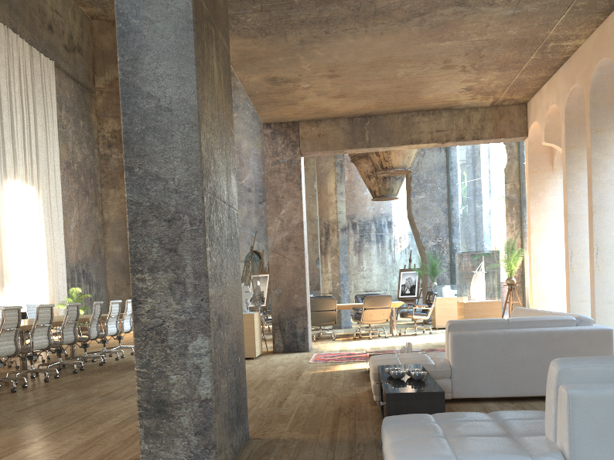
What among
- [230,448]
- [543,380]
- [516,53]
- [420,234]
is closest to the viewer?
[230,448]

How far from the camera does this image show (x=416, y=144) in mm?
11447

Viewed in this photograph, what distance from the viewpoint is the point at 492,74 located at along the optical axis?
31.9 ft

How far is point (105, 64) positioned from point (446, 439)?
85.1 ft

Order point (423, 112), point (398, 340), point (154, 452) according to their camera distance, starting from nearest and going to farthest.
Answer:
point (154, 452) → point (423, 112) → point (398, 340)

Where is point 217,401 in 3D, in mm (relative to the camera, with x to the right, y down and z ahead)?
(-508, 974, 3767)

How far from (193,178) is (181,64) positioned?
62 cm

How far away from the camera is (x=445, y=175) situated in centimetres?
1781

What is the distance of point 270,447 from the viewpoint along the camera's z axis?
444 centimetres

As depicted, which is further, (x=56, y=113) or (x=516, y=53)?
(x=56, y=113)

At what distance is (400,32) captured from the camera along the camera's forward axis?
796 centimetres

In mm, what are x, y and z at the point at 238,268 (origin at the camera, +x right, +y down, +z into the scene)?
(-480, 272, 4757)

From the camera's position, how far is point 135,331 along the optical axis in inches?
147

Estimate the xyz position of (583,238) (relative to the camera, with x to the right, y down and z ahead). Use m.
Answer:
(3.67, 0.13, 9.29)

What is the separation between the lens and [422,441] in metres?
2.90

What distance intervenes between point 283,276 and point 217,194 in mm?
7307

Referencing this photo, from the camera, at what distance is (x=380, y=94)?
10366 millimetres

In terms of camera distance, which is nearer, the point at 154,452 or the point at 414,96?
the point at 154,452

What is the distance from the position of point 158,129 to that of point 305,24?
4.12 metres

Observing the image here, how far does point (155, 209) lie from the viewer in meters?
3.79

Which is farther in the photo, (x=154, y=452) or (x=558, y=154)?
(x=558, y=154)

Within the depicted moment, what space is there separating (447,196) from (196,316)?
48.3 ft

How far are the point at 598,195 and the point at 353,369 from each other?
360 cm
